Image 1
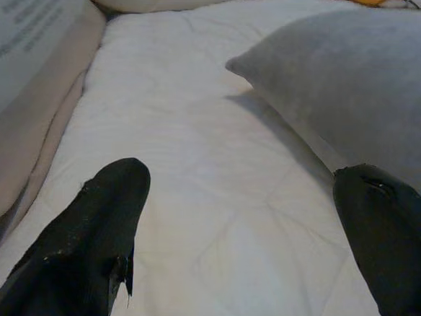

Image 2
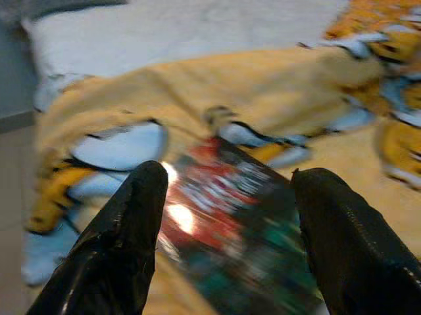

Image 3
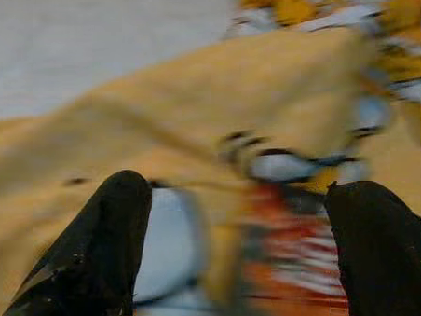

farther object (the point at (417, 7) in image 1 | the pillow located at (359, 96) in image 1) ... point at (417, 7) in image 1
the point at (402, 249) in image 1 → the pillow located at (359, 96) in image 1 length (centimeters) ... 23.7
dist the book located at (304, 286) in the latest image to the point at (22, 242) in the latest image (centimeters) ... 19.6
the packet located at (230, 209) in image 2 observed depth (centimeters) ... 26.2
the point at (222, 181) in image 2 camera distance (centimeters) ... 28.4
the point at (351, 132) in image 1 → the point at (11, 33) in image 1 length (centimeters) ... 52.3
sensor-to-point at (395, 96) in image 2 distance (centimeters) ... 43.5
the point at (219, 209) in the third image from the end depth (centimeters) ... 32.4
